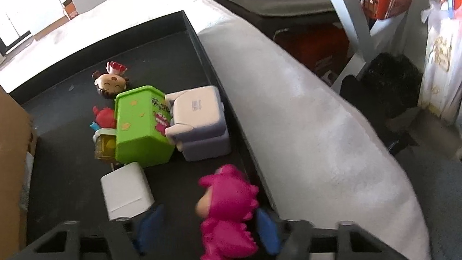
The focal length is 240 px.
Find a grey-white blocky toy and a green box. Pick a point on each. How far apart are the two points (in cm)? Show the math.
Grey-white blocky toy: pixel (199, 124), depth ≈ 15.9 cm
Green box: pixel (141, 127), depth ≈ 16.3 cm
Difference in the image plane ≈ 4.1 cm
Depth difference = 16.3 - 15.9 = 0.4 cm
Straight-line distance = sqrt(difference in the image plane^2 + depth difference^2) = sqrt(4.1^2 + 0.4^2) = 4.1 cm
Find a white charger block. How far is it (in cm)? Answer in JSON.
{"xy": [125, 192], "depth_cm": 16.4}
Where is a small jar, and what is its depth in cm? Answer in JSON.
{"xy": [104, 145], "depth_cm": 18.8}
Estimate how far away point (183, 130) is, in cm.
16.0
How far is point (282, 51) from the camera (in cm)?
24.3
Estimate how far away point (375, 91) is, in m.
0.43
